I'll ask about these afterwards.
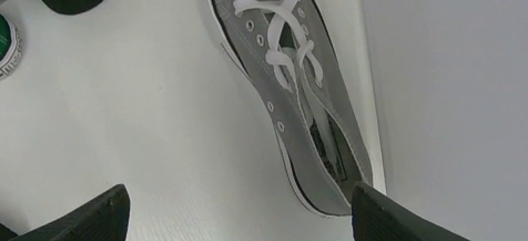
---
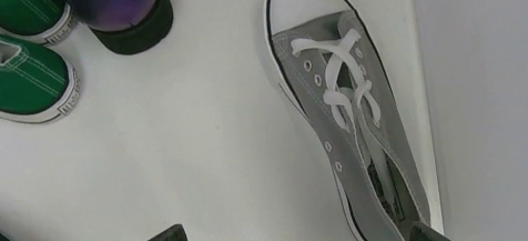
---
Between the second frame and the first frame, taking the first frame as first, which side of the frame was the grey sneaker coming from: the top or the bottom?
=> the top
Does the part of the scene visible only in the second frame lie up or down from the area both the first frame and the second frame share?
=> up
